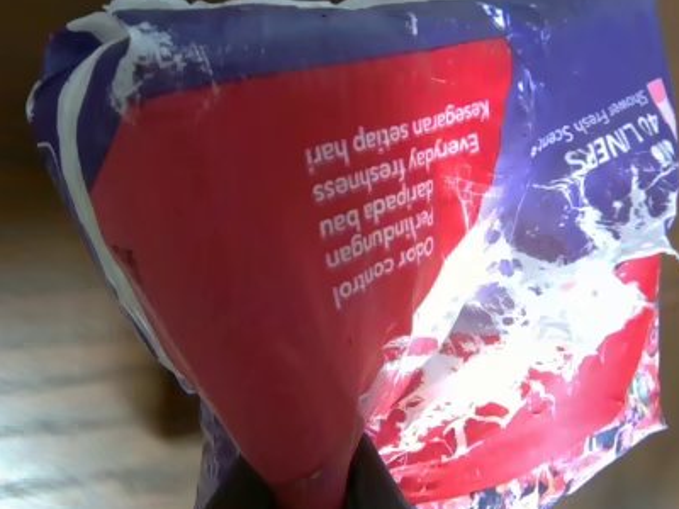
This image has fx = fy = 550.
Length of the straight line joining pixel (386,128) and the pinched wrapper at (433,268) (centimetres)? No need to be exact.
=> 2 centimetres.
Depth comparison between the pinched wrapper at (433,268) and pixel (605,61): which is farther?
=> Pixel (605,61).
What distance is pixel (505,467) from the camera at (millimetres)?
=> 109 millimetres.
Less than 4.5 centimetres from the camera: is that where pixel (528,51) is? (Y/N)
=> N.
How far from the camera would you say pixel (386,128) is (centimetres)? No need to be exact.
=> 7 centimetres.
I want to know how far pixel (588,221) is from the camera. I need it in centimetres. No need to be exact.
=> 10 centimetres.
